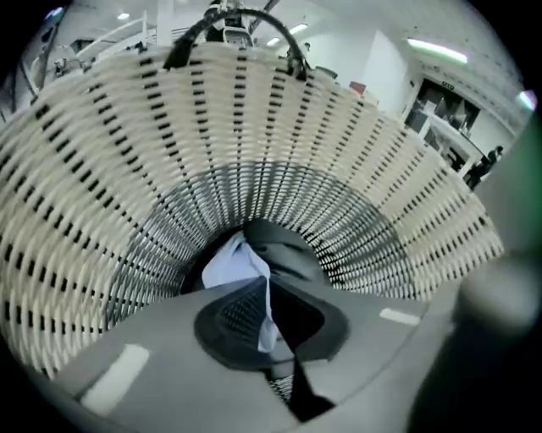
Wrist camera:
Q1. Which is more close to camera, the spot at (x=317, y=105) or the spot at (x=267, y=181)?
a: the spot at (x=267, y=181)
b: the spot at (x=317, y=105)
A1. b

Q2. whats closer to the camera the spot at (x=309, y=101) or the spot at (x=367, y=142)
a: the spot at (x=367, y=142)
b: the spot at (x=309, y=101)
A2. b

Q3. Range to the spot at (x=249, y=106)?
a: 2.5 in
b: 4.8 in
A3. b

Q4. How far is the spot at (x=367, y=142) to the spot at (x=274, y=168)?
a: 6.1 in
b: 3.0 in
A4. a

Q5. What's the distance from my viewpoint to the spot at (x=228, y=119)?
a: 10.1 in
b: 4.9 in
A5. b

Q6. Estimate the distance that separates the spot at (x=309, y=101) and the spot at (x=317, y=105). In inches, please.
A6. 0.5 in.

